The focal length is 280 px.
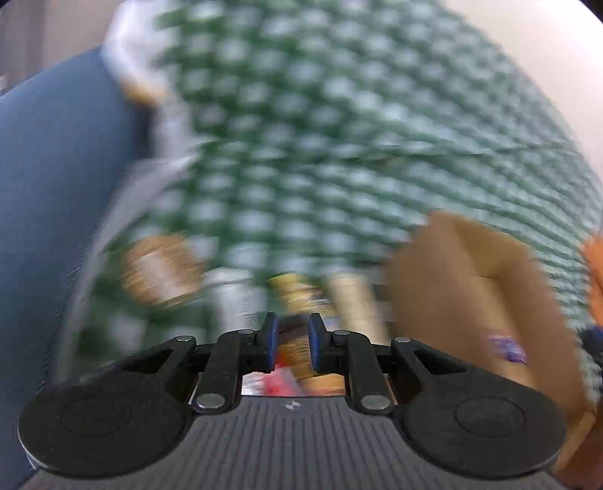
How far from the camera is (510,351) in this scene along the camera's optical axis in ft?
1.07

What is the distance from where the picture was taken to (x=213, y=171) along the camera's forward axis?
0.39 m

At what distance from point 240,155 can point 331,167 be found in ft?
0.54

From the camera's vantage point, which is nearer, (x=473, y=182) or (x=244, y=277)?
(x=244, y=277)

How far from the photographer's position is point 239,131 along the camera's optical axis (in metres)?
0.44

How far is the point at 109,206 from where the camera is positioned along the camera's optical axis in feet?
0.86

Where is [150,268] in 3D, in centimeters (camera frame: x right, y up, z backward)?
(-14.0, -1.5, -24.6)

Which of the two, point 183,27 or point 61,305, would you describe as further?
point 183,27

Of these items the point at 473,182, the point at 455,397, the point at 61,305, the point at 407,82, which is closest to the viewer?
the point at 455,397

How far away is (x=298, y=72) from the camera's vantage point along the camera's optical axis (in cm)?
36.4

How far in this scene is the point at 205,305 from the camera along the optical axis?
0.27 m

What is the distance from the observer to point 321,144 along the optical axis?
0.46 meters

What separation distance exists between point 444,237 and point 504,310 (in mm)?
282

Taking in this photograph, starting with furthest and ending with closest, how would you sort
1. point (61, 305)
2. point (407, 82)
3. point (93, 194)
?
1. point (407, 82)
2. point (93, 194)
3. point (61, 305)

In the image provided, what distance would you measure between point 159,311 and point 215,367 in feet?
0.68

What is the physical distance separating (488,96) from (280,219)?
1.744 feet

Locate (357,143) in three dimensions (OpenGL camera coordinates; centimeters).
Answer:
(11.0, 19.1, -45.8)

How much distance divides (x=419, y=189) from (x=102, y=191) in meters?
0.56

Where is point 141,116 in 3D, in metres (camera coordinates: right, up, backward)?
(-0.195, 0.172, -0.287)

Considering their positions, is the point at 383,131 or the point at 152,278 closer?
the point at 152,278

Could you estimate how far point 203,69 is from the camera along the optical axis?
34.1 centimetres

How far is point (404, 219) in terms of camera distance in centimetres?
49.6

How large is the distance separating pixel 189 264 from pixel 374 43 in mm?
455
